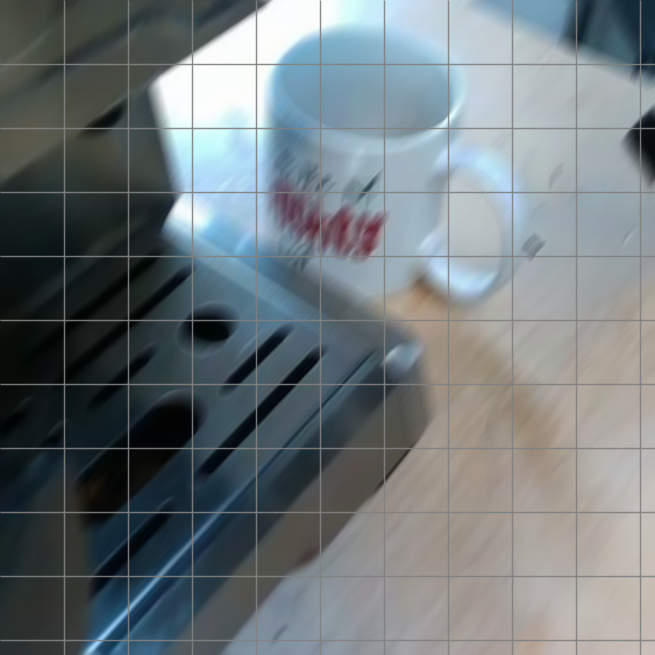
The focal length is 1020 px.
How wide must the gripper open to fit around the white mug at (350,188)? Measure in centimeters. 9.8
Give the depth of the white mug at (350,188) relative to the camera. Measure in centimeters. 40.5
